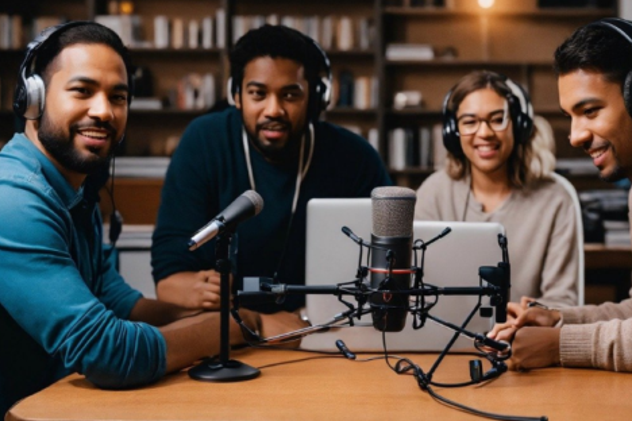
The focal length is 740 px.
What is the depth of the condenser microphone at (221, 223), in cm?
128.1
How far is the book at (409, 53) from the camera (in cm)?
466.8
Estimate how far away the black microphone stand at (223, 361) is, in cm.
133.5
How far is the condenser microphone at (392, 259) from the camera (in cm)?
123.7
